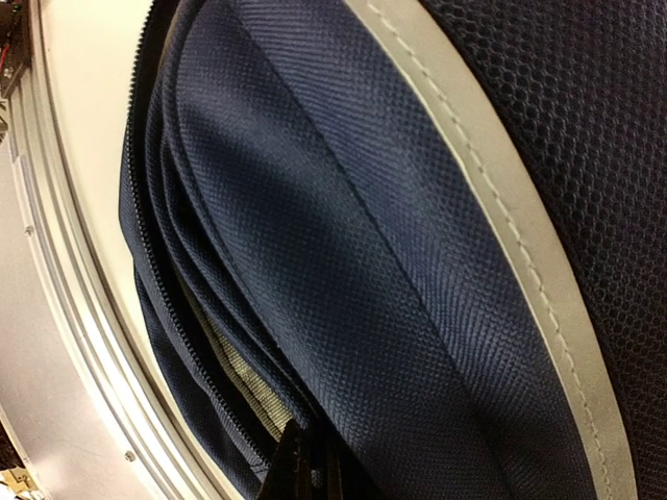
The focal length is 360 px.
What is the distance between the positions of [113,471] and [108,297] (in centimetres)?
21.6

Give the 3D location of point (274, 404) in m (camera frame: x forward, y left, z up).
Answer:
(0.092, 0.014, -0.042)

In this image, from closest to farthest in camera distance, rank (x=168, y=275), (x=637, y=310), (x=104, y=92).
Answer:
(x=637, y=310) < (x=168, y=275) < (x=104, y=92)

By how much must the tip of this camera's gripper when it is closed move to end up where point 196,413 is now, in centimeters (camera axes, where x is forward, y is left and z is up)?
(1.7, 4.7, -0.5)

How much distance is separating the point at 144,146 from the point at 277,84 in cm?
5.0

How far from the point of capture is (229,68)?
66 mm

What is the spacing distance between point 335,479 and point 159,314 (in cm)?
7.2

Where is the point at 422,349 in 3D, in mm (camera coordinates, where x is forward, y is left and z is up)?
(71, -20, -20)

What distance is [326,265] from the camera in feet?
0.24

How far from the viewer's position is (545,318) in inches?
2.42

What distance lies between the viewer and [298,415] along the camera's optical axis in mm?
83

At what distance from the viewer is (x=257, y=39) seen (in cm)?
6.4

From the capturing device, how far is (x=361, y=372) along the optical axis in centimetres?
7.0

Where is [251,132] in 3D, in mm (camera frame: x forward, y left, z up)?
(69, 15, 24)

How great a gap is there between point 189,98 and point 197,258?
0.04 m

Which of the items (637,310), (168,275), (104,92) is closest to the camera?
(637,310)

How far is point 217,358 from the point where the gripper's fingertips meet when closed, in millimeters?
39

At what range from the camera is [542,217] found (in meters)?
0.06

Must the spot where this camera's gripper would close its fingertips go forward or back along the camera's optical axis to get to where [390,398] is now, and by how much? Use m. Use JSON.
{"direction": "back", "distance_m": 0.024}

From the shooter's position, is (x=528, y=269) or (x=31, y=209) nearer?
(x=528, y=269)

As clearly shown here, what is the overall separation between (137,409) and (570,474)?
1.011 feet

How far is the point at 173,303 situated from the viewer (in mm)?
96

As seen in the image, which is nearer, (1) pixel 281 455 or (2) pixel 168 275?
(1) pixel 281 455

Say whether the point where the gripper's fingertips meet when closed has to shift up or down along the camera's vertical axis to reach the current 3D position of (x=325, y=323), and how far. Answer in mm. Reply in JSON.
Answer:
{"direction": "up", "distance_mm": 36}

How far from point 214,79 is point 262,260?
1.60 inches

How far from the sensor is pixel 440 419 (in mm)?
70
